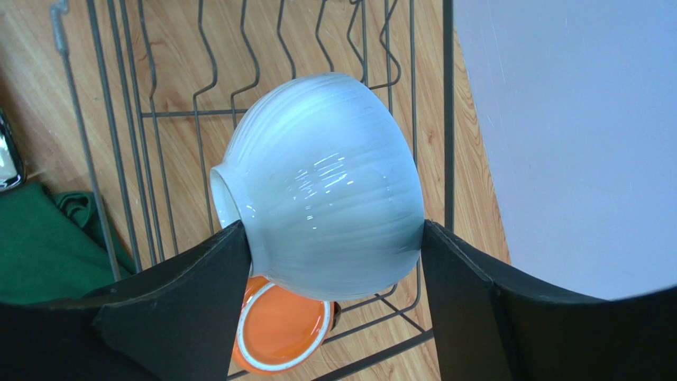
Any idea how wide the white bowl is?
Roughly 7.2 cm
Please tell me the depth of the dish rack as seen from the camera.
Roughly 28.2 cm
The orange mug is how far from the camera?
Roughly 23.8 cm
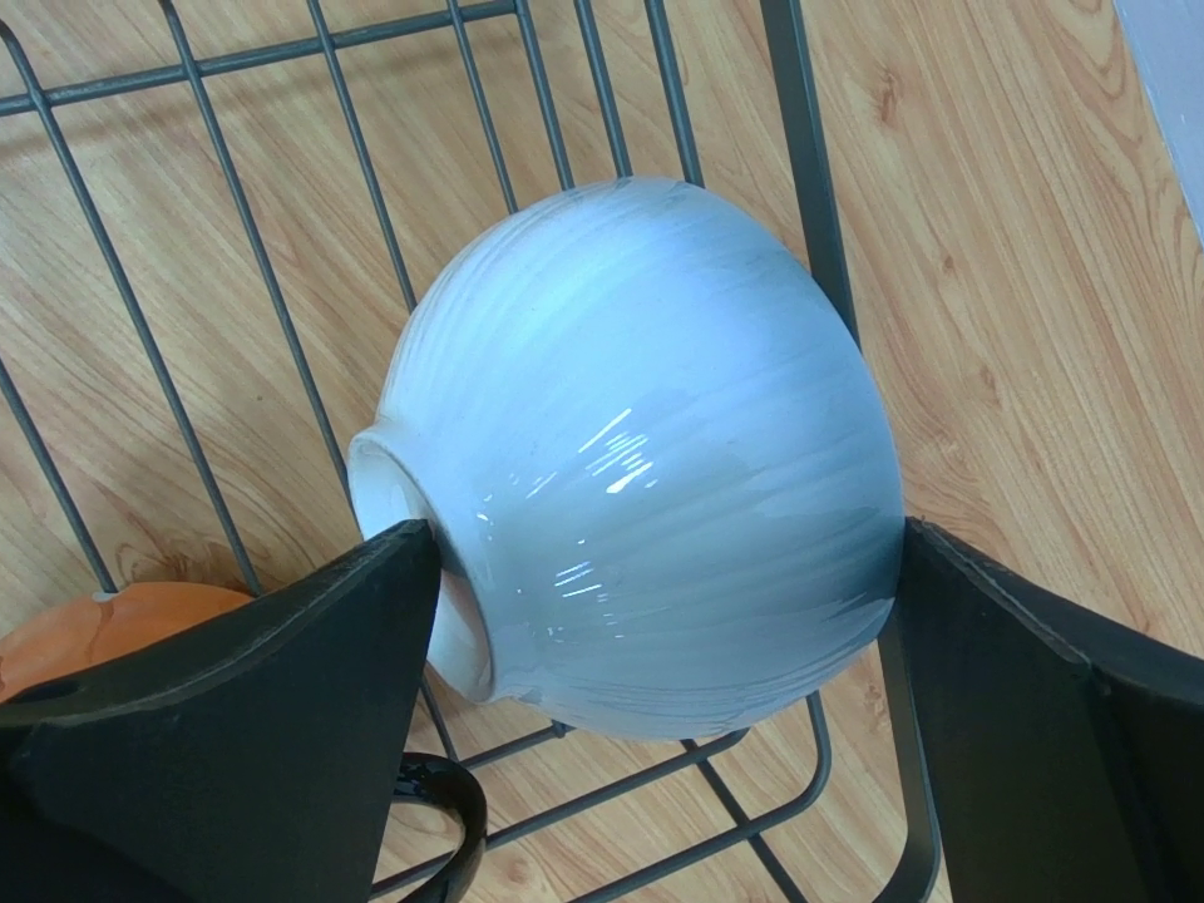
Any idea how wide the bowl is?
Roughly 7.5 cm
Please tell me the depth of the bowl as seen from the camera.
Roughly 12.0 cm
